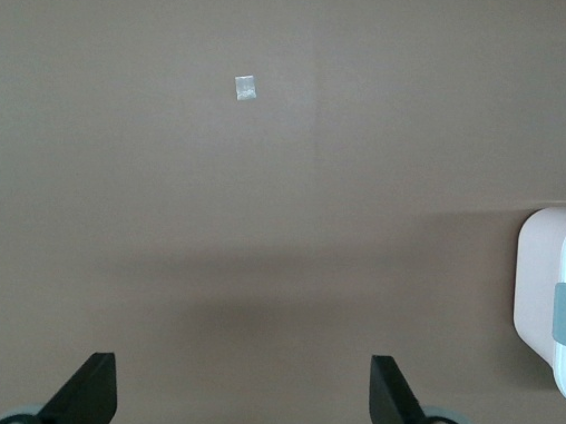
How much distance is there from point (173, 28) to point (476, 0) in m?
0.39

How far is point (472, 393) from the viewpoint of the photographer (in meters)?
0.62

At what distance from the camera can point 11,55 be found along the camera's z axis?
0.54 m

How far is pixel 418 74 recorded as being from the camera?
56.2 centimetres

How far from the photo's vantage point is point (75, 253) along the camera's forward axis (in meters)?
0.58

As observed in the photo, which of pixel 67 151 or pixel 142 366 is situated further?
pixel 142 366

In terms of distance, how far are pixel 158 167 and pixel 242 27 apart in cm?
21.2

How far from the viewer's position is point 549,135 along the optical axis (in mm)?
577

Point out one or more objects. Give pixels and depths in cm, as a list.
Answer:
- small pale square (244, 89): 55.7 cm

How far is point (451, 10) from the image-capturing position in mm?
553

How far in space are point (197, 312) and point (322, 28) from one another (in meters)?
0.41

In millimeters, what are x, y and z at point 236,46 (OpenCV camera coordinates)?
(-60, -214, 549)

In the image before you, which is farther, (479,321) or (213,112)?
(479,321)

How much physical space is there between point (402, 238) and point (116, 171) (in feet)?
1.29

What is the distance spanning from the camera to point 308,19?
548mm

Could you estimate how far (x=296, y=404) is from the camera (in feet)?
2.02

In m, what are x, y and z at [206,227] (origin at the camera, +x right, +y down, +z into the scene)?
(-0.103, 0.021, 0.578)
